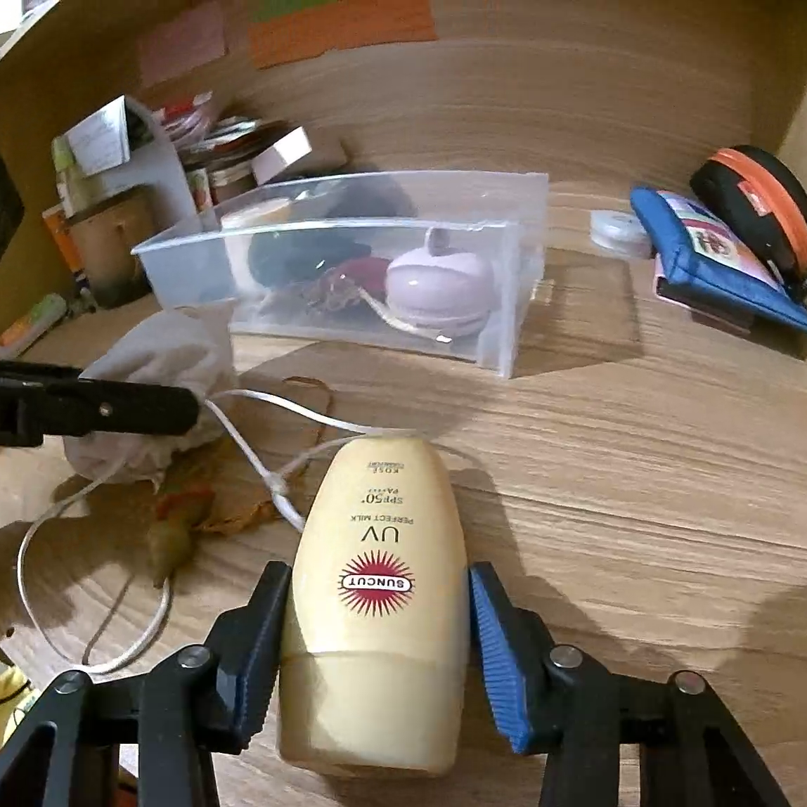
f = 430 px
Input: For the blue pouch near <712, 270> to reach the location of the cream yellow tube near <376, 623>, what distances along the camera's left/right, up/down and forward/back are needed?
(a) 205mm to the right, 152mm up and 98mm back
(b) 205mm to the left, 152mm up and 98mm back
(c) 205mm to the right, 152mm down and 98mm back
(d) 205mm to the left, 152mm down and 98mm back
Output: d
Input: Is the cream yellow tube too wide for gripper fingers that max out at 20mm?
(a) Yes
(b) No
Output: a
